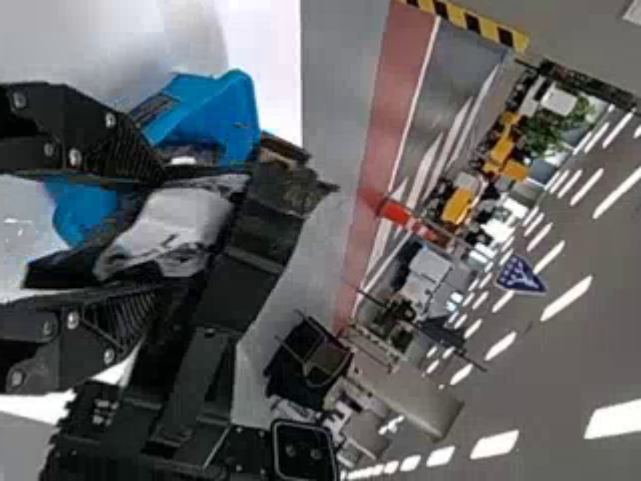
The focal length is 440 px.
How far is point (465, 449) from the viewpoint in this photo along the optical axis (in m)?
5.299

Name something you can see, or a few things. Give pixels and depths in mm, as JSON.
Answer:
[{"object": "packet", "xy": [171, 229], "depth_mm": 179}]

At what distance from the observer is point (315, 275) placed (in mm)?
4446

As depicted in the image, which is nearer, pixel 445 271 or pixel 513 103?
pixel 445 271

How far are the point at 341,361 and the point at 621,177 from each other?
519.7 cm

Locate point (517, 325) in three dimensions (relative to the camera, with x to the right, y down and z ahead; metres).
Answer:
(2.831, 1.228, 6.361)

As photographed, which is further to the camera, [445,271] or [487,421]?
[445,271]

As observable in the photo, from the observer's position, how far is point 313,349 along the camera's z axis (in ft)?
14.174

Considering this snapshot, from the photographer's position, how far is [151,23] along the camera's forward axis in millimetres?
390

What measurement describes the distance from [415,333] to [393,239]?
2467mm

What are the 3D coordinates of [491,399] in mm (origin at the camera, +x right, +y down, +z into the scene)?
(2166, 2026, 5592)

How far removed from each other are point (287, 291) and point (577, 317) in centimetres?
332.7

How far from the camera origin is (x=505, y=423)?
15.823 feet

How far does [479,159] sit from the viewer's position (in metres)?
9.111

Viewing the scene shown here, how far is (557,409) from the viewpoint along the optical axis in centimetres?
409.3

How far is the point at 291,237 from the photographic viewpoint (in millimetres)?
176

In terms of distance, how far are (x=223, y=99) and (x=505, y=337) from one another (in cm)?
680.2

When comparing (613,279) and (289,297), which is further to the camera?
(613,279)
